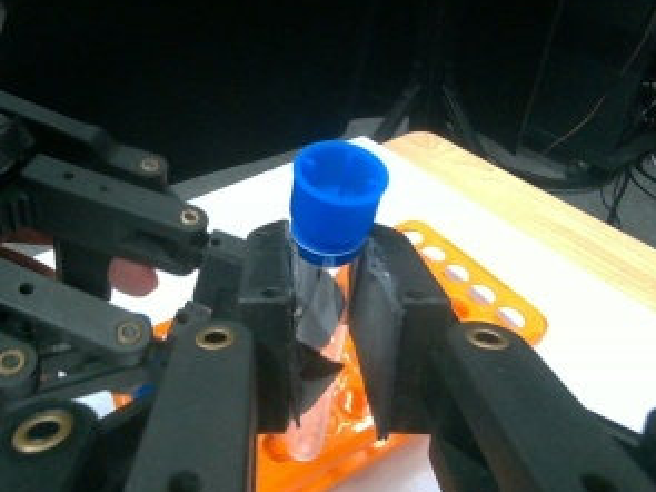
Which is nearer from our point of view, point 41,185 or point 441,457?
point 441,457

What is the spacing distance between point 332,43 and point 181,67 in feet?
1.570

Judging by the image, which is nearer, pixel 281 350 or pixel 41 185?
pixel 281 350

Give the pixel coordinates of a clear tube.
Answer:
(316, 339)

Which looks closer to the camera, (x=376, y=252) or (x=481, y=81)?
(x=376, y=252)

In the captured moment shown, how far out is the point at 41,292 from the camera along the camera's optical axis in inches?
4.17

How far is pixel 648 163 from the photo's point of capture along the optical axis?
5.642 feet

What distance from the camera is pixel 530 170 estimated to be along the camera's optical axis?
1548 mm

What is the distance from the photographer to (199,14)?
101.8cm

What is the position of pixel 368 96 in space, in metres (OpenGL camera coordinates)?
(0.121, 0.468, -1.529)

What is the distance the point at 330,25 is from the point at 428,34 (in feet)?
1.031

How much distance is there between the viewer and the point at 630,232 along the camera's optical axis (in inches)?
57.53

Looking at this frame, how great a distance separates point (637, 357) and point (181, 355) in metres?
0.363

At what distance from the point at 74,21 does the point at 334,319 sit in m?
0.979

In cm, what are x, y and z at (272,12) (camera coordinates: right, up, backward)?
(-13.6, 56.8, -115.3)

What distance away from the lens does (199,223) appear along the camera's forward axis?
138 millimetres

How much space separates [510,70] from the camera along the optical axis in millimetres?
1348

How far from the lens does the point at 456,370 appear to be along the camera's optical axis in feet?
0.215
